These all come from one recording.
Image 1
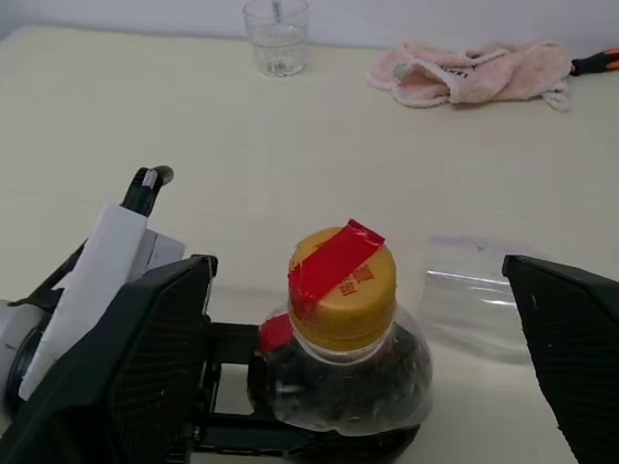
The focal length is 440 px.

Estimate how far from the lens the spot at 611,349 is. 68 millimeters
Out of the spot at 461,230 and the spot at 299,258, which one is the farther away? the spot at 461,230
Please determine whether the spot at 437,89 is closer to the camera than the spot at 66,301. no
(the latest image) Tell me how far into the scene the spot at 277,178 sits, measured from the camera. 440 millimeters
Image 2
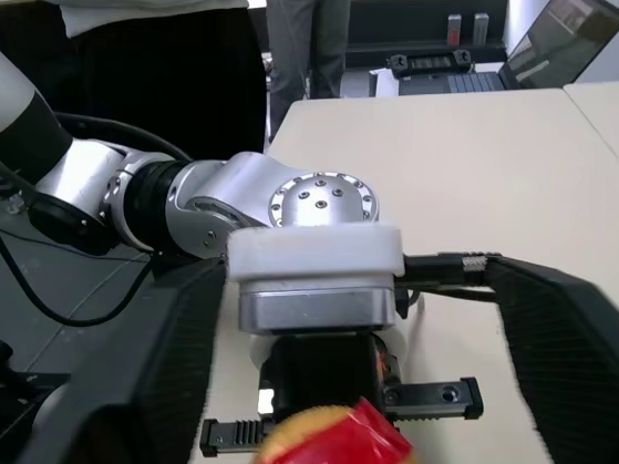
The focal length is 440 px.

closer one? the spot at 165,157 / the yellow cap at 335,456 the yellow cap at 335,456
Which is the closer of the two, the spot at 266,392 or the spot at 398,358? the spot at 266,392
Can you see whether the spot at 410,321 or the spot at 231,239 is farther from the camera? the spot at 410,321
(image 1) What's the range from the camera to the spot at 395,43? 657 millimeters
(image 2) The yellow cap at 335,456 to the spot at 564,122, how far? 555 millimeters
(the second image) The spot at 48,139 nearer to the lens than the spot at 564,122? yes
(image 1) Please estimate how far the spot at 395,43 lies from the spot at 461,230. 395 millimeters
